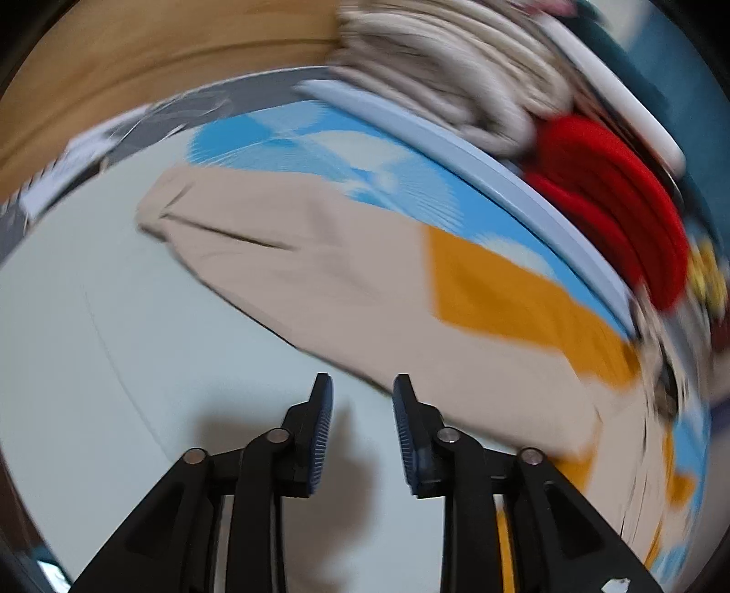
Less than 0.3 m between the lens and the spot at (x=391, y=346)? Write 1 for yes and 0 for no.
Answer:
1
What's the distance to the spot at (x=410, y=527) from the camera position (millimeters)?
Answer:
149 mm
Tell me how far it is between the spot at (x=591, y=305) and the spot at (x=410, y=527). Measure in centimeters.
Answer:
43.7 cm
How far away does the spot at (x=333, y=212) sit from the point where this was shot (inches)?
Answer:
10.7 in
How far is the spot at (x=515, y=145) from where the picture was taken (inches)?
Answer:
16.8 in
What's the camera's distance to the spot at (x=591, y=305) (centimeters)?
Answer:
35.8 cm
